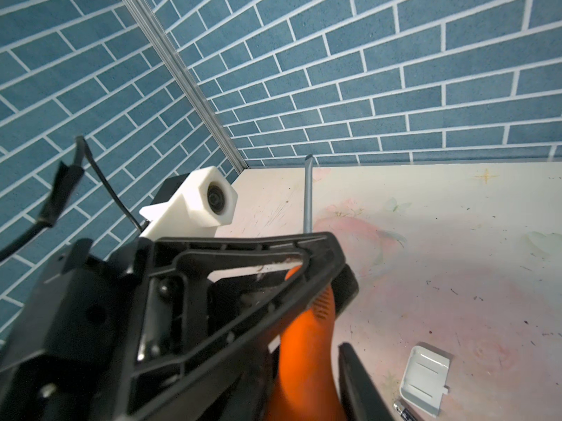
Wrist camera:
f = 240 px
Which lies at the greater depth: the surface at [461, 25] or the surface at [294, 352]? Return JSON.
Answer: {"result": "surface at [461, 25]"}
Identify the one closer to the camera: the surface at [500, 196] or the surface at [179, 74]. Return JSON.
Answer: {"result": "surface at [500, 196]"}
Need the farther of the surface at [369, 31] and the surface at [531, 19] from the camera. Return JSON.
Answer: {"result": "surface at [369, 31]"}
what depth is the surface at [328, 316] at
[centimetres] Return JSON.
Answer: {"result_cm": 8.8}
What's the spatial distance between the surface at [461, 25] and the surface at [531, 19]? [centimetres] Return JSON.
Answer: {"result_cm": 7.6}
